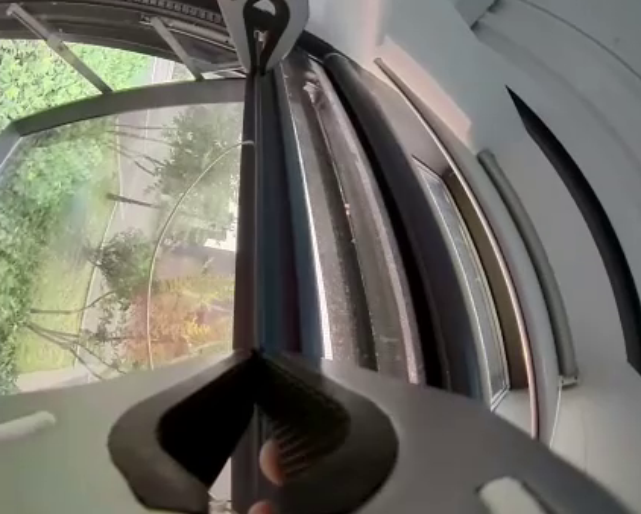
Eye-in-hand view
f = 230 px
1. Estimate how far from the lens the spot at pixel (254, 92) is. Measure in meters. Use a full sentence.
The distance from the camera to the spot at pixel (254, 92) is 0.184 m.
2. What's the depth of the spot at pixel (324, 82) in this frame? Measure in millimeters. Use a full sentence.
The spot at pixel (324, 82) lies at roughly 333 mm from the camera.
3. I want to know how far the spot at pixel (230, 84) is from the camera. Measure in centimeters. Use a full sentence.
The spot at pixel (230, 84) appears at a camera distance of 36.7 cm.
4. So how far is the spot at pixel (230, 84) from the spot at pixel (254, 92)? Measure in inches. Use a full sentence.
In the real scene, the spot at pixel (230, 84) and the spot at pixel (254, 92) are separated by 11.2 in, point to point.
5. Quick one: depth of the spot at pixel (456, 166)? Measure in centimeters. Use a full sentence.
The spot at pixel (456, 166) is at a depth of 29.2 cm.
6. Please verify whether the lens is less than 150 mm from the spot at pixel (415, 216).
no
